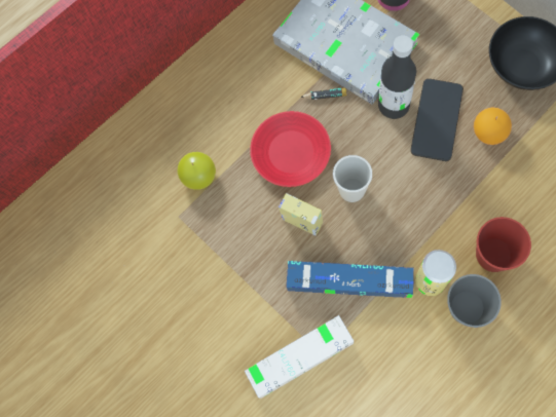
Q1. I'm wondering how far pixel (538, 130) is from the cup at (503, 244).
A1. 0.23 metres

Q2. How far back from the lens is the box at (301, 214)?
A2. 1.23 metres

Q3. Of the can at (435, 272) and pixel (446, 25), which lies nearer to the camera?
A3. the can at (435, 272)

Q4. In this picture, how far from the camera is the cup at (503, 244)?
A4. 1.26 metres

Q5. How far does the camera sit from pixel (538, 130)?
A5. 1.32 metres

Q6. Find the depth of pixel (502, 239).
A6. 1.26 metres

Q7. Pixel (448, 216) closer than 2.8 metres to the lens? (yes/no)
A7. yes

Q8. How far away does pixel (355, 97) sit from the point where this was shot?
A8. 1.37 metres

